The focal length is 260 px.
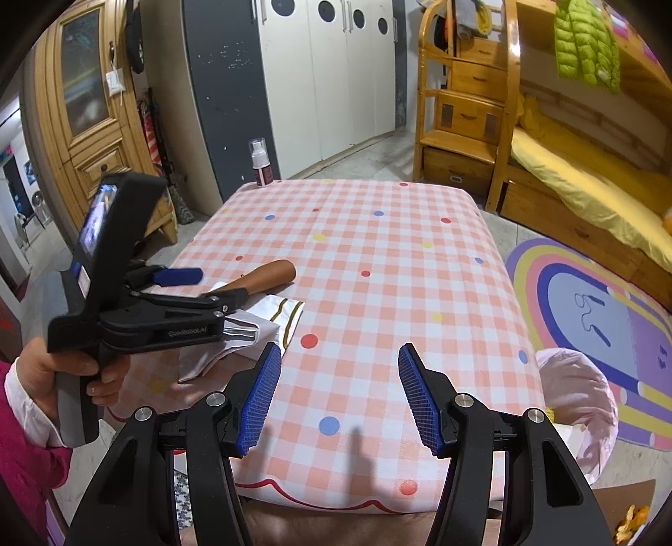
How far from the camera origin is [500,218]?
1.114 metres

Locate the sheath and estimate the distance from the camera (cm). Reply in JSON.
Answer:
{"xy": [269, 273], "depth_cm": 25.4}

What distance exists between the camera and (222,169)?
3.387 ft

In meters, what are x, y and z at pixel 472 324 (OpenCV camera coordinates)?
(0.129, 0.047, 0.217)

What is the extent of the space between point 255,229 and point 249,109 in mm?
983

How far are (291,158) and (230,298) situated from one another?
1.358 meters

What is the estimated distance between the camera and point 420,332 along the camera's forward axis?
0.218 metres

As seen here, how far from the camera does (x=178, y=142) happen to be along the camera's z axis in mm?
1000

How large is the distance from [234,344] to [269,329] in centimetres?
2.9

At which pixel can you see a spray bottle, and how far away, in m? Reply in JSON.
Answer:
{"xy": [261, 163], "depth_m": 0.446}

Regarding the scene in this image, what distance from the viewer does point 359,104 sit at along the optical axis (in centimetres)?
163.6

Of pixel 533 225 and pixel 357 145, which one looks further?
pixel 357 145

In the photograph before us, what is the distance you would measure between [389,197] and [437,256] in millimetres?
156

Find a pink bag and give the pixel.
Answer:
(576, 391)

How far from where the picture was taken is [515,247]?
0.940 meters

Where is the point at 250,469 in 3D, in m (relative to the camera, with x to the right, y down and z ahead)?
(-0.061, 0.138, 0.138)

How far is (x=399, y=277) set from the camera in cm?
26.9

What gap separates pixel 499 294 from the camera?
0.244m

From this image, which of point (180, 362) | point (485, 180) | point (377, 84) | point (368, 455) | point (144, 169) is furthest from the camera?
point (377, 84)

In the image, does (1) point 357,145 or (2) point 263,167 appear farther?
(1) point 357,145
